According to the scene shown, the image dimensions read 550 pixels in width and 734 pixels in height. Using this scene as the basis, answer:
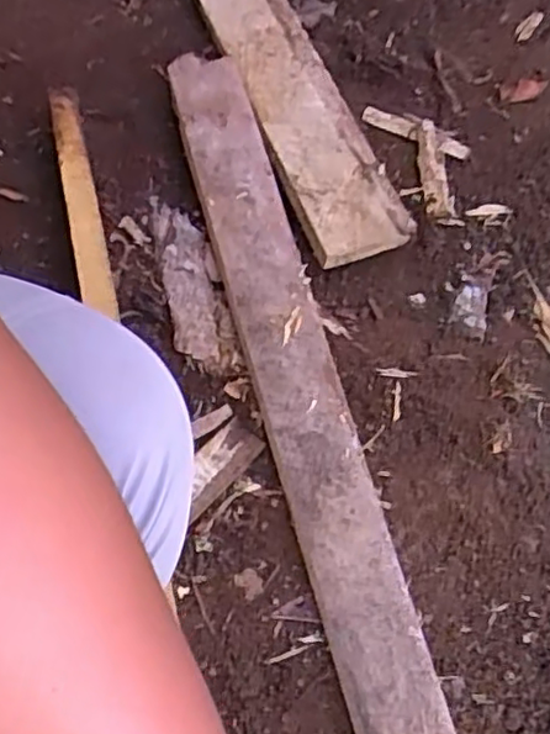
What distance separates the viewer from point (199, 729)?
25.1 cm

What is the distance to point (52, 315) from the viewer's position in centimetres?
33.4

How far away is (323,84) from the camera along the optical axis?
0.71m

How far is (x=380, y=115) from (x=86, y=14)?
281mm

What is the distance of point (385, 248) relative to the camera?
0.64 m

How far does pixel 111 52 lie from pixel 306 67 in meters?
0.17

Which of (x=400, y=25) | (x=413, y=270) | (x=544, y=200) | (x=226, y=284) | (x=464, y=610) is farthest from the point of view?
(x=400, y=25)

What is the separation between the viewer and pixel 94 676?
228 millimetres

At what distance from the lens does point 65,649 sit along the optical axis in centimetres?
22.7

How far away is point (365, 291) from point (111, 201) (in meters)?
0.22

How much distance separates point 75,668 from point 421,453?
0.39 metres

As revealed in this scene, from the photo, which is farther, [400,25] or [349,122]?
[400,25]

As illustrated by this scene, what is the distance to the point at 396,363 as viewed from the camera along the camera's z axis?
612 mm

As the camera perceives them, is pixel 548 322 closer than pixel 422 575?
No

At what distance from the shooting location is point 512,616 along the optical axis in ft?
1.77

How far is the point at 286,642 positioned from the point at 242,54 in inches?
19.63

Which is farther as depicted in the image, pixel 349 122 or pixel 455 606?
pixel 349 122

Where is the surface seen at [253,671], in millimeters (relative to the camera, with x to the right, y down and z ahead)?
(-14, 202, 484)

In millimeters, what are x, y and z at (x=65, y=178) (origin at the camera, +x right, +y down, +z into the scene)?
(-156, -138, 585)

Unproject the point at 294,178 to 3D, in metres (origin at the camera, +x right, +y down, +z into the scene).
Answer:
(0.016, -0.151, 0.642)

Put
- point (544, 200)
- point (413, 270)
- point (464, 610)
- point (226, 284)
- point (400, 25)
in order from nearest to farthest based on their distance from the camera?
1. point (464, 610)
2. point (226, 284)
3. point (413, 270)
4. point (544, 200)
5. point (400, 25)

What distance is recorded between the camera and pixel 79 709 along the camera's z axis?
0.23 metres

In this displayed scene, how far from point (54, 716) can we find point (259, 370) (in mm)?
353
